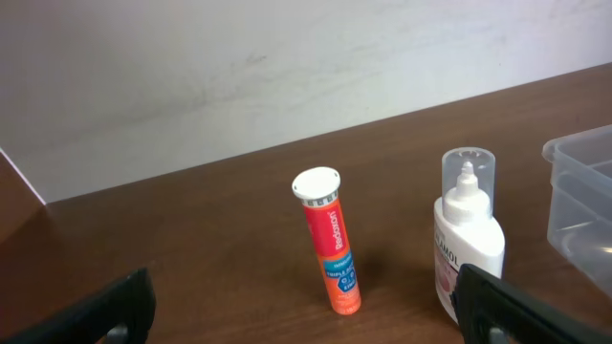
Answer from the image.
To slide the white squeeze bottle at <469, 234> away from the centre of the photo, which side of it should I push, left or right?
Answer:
Left.
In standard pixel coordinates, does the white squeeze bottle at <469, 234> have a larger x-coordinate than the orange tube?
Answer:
Yes.
